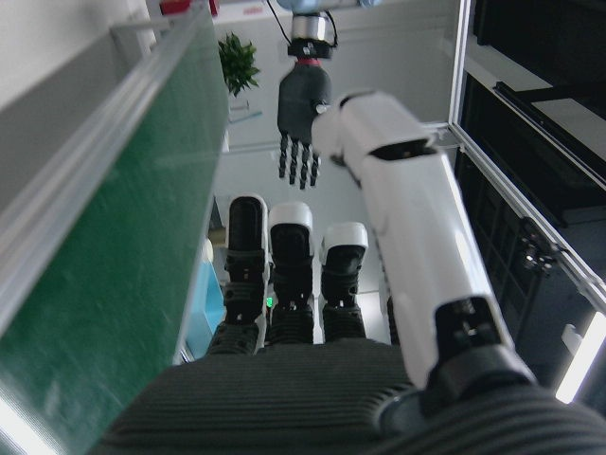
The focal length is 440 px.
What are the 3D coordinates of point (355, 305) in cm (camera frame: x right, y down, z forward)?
(2.3, 3.4, 19.9)

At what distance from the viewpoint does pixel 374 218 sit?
4.25 inches

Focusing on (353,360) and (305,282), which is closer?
(353,360)

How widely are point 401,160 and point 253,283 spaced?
10.0 cm

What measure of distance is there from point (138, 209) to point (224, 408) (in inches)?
16.03

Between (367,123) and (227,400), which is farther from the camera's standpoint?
(367,123)

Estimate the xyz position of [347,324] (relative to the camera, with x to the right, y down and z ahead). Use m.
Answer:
(0.019, 0.041, 0.191)

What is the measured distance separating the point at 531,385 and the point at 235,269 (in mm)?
134

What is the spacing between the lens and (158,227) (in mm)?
501

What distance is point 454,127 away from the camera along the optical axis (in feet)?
4.604

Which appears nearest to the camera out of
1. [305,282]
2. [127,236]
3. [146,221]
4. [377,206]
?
[377,206]

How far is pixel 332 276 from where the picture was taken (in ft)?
0.647

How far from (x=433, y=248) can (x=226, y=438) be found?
55 mm

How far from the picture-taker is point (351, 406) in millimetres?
78

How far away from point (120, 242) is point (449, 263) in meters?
0.360

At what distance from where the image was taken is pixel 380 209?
10.6 cm

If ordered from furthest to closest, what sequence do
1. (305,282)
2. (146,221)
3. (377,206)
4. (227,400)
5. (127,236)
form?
1. (146,221)
2. (127,236)
3. (305,282)
4. (377,206)
5. (227,400)

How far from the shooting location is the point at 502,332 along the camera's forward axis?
86 millimetres

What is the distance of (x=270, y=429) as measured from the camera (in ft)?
0.244

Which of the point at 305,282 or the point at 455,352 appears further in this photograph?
the point at 305,282

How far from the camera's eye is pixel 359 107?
12.9 cm

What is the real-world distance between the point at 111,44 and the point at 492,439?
1.106m

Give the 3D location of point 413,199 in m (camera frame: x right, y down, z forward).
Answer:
(0.025, -0.007, 0.102)
